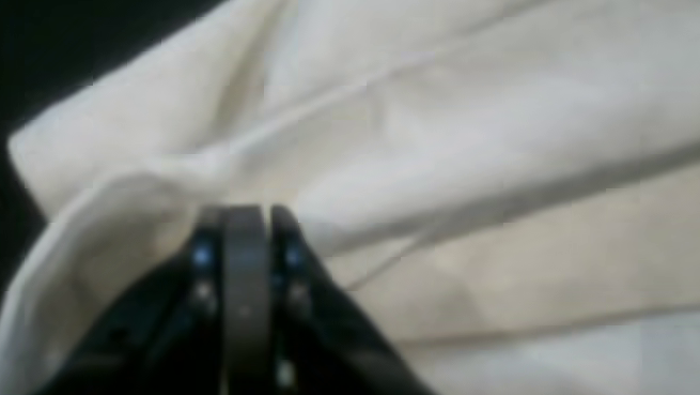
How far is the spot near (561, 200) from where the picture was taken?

Around 14.7cm.

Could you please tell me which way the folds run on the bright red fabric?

The fabric in view is a pale cream or off-white, not bright red, and its main folds slant up towards the right.

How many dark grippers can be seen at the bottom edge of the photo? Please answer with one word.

One

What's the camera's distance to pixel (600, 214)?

Around 14.7cm.

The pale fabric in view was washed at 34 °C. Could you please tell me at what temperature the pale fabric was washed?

The pale fabric was washed at 34 °C.

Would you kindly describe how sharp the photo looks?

Blurry and soft

